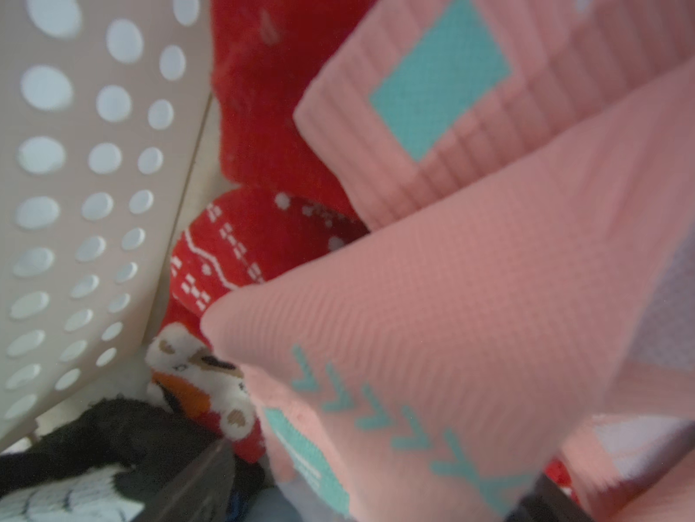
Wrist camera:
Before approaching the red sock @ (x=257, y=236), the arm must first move 3.7 centimeters left and 5.5 centimeters up.
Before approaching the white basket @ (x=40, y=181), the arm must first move 8.3 centimeters left and 7.5 centimeters up.
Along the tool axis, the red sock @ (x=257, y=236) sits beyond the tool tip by 3.4 centimeters.
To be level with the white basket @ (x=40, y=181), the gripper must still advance 1.4 centimeters.
